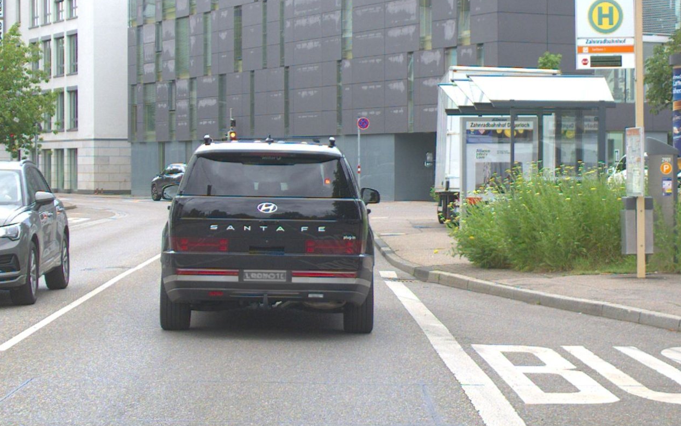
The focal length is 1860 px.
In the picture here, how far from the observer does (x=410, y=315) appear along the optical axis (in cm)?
1897

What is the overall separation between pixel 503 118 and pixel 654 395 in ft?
64.5

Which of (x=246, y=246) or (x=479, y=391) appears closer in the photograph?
(x=479, y=391)

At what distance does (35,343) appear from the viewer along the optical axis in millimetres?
15553

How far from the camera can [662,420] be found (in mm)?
11046

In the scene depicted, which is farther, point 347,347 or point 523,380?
point 347,347

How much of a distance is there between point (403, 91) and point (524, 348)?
61155 millimetres

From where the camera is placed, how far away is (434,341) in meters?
16.0

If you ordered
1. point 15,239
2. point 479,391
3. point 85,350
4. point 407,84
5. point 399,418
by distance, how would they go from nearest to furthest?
point 399,418
point 479,391
point 85,350
point 15,239
point 407,84

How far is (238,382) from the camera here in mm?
12827

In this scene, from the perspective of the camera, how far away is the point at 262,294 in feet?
49.9

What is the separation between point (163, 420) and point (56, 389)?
1.70 metres

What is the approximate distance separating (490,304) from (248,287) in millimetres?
6578

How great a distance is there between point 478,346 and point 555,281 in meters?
7.33

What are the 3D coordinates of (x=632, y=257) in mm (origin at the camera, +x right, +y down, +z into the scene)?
(3847, 582, 24652)

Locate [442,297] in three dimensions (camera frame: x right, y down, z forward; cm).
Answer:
(120, 100, 2212)

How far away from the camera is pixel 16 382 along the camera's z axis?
12.7 m

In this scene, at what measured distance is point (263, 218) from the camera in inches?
601

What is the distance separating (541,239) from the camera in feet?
82.6

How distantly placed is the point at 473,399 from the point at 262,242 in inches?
144

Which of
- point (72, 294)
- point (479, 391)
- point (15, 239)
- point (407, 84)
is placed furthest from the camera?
point (407, 84)

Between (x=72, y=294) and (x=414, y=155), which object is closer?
(x=72, y=294)

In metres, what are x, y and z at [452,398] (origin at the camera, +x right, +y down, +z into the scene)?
(0.72, 1.19, 12.05)
